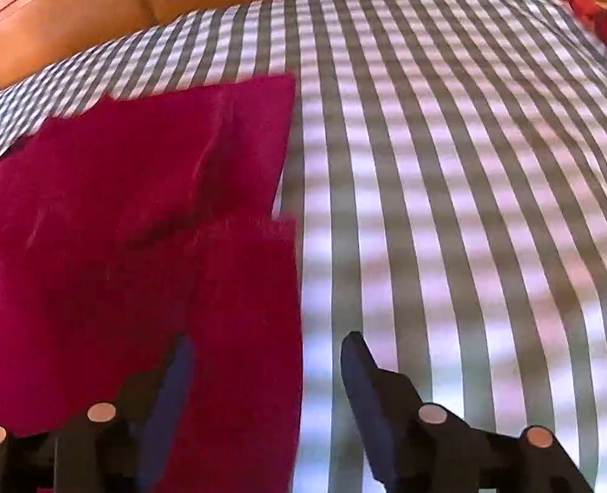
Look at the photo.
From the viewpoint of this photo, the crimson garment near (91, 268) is 20.5cm away.
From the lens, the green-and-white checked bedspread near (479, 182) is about 22.6cm away.
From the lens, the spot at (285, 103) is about 27.9cm away.
